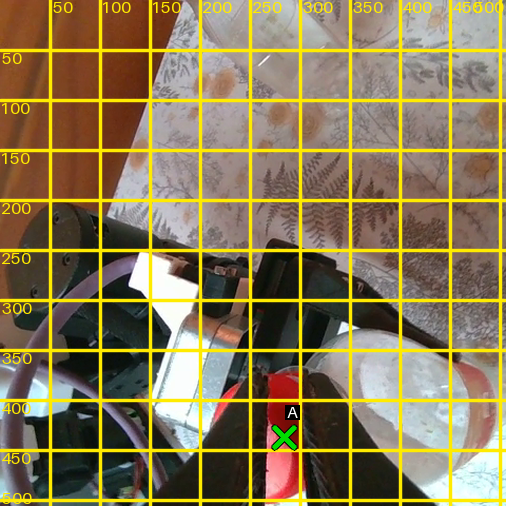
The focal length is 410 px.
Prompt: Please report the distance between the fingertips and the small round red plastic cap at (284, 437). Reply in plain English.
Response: Straight-line range from the fingertips to the small round red plastic cap at (284, 437): 1.2 cm.

